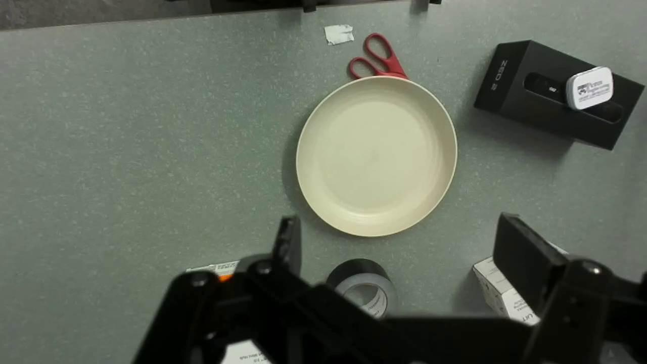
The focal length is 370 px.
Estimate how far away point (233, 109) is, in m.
0.562
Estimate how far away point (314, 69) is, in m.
0.557
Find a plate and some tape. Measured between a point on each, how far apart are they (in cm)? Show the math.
Plate: pixel (377, 157), depth ≈ 59.8 cm
Tape: pixel (357, 268), depth ≈ 61.4 cm
Difference in the image plane ≈ 18.5 cm
Depth difference = 61.4 - 59.8 = 1.6 cm
Straight-line distance = √(difference in the image plane² + depth difference²) = √(18.5² + 1.6²) = 18.6 cm
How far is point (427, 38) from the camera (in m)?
0.559
